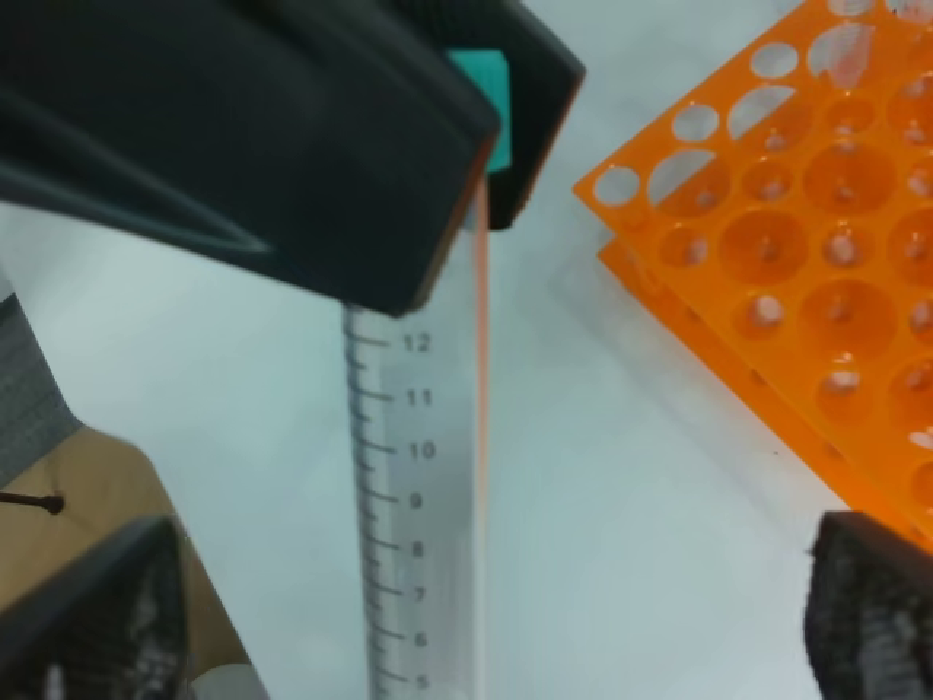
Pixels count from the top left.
Q1. Sideways adjustment for the rack at (787, 191)?
(A) right 0.110 m (B) left 0.110 m
A1. A

Q2. Compute the distance along the gripper's forward axis from the finger tips to the rack at (787, 191).
(A) 0.418 m (B) 0.195 m (C) 0.898 m (D) 0.091 m
A2. B

